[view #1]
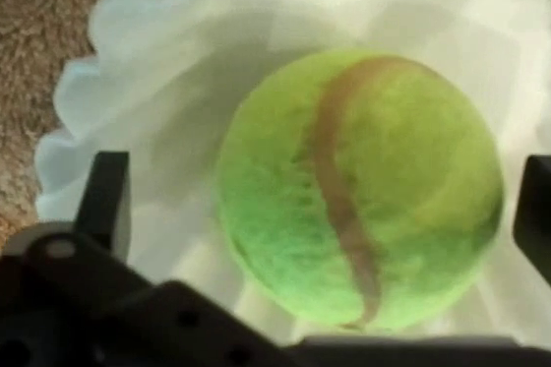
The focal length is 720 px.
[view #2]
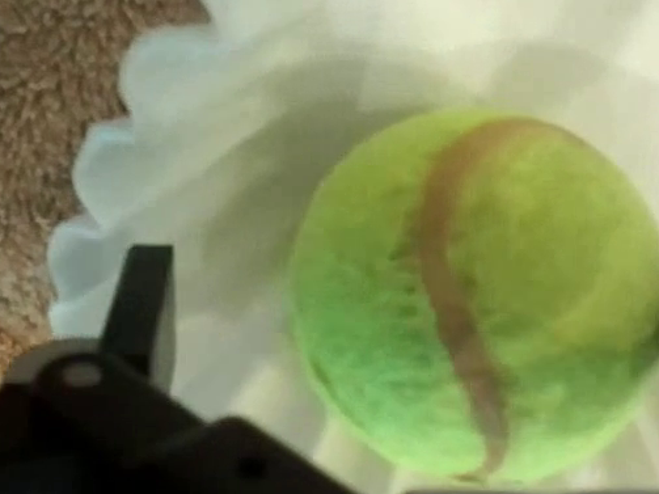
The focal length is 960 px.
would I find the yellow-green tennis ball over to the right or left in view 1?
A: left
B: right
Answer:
B: right
